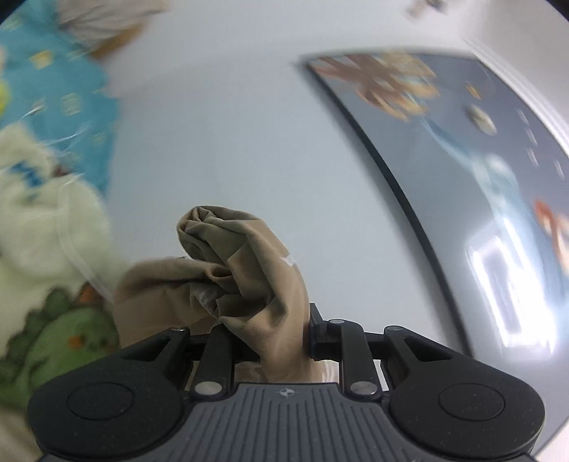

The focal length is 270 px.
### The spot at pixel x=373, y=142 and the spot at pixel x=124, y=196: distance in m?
0.683 m.

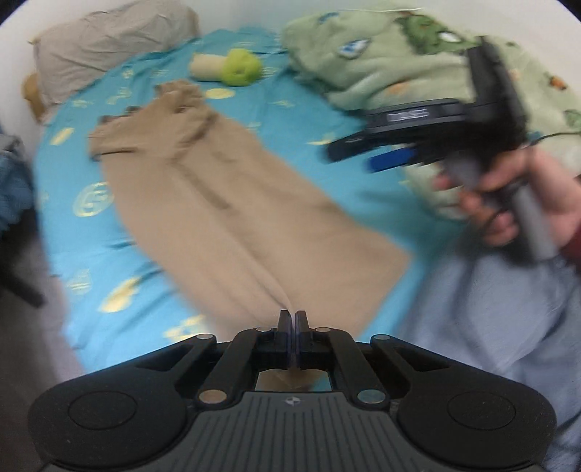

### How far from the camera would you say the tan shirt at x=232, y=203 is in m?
0.338 m.

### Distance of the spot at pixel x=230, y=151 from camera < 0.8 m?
Yes.

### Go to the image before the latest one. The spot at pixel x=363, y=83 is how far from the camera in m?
0.701 m.

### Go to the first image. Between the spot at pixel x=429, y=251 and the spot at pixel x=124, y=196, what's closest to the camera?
The spot at pixel x=429, y=251.

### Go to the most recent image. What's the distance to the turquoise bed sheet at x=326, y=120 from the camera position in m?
0.529 m.

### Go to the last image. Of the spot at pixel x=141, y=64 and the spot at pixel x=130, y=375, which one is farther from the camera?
The spot at pixel x=141, y=64.

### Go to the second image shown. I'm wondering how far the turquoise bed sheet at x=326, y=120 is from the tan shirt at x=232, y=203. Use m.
0.328 m.

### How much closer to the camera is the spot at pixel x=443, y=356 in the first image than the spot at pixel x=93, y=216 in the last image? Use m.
0.272 m.

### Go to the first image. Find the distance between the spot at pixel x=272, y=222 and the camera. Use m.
0.558 m.

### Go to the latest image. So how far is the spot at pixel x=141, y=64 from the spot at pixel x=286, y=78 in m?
0.551 m.

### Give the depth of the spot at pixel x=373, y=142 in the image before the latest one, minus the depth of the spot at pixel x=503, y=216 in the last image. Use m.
0.411 m.

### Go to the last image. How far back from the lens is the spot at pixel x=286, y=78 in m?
0.615 m.

